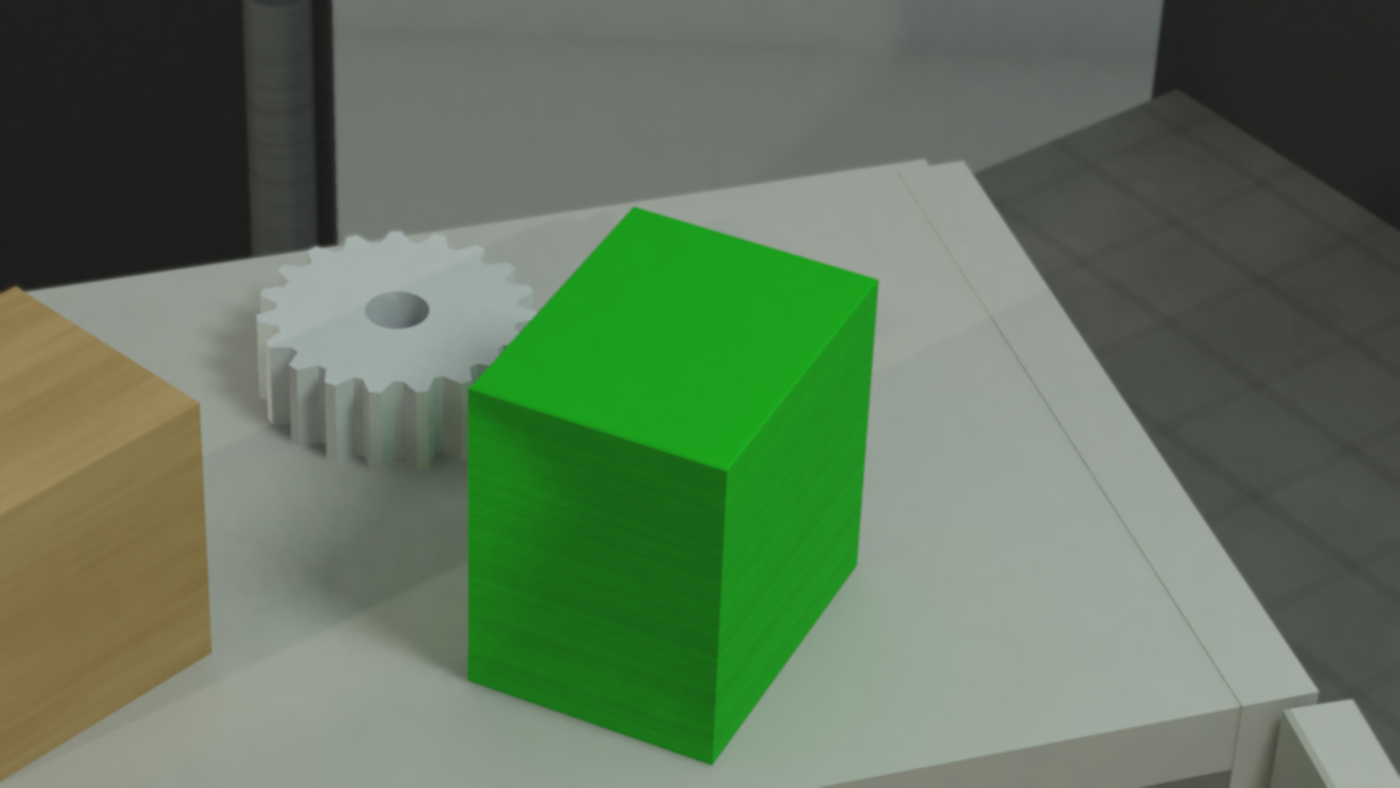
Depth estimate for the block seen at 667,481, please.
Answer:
0.684 metres.
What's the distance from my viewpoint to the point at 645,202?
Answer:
0.863 metres.
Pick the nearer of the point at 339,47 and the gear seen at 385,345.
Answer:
The gear seen at 385,345.
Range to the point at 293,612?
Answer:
0.748 metres.
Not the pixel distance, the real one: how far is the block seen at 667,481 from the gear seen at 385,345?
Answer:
0.118 metres.
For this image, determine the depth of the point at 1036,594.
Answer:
0.760 metres.
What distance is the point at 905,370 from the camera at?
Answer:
0.817 metres.
